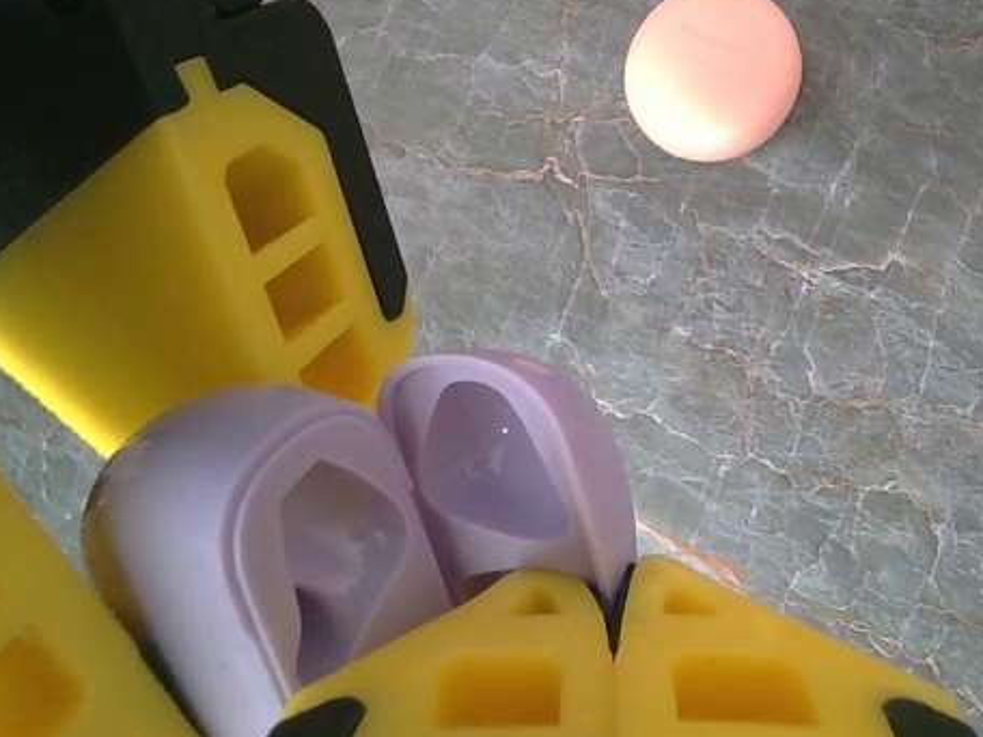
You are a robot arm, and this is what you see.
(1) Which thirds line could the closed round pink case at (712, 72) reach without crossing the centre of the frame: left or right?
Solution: right
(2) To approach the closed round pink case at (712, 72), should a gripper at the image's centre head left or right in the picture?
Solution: right
